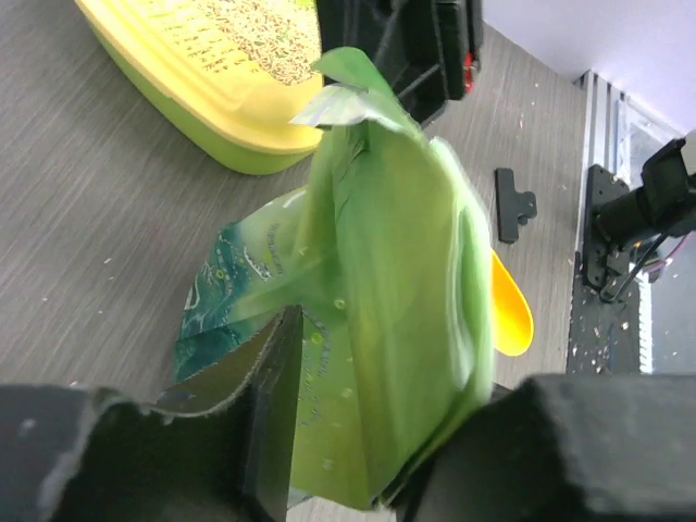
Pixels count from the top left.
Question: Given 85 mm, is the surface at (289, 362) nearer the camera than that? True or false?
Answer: false

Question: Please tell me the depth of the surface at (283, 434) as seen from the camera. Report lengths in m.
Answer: 0.10 m.

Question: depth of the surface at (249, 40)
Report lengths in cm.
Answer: Approximately 43 cm.

